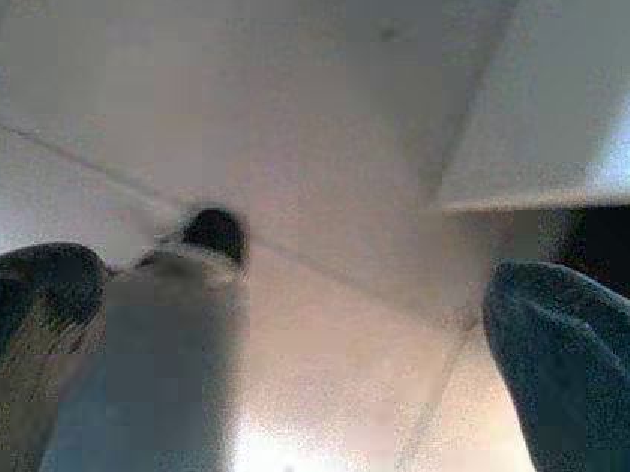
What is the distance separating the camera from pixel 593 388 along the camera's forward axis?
0.08 metres

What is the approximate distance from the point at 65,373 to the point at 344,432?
23.33 inches

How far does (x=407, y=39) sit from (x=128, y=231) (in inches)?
13.01

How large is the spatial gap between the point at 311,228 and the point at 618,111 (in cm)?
32.5

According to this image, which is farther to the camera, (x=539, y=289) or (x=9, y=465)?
(x=539, y=289)

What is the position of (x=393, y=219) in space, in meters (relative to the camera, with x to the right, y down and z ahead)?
(0.077, -0.017, 0.615)

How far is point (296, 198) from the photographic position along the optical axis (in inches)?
23.96

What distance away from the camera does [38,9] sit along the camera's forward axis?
57.0cm

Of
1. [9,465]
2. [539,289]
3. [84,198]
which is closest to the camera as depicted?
[9,465]

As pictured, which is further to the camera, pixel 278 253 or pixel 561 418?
pixel 278 253

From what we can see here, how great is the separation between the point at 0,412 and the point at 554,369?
69 mm

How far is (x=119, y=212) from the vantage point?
1.944 feet

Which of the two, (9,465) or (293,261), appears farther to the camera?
(293,261)

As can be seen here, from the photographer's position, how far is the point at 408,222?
61.6cm

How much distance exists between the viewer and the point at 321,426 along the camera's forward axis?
643 millimetres

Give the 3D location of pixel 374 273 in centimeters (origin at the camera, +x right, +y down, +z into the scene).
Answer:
(5.8, 3.7, 62.3)

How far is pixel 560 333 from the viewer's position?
0.270 ft

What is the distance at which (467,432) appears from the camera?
25.33 inches

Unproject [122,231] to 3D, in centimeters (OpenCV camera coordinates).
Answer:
(-19.4, -0.5, 59.5)

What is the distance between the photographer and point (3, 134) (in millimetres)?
577

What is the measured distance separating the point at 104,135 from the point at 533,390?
0.56 meters

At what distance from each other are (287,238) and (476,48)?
10.08 inches

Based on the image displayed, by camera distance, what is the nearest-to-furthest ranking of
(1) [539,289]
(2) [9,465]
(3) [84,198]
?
(2) [9,465] < (1) [539,289] < (3) [84,198]
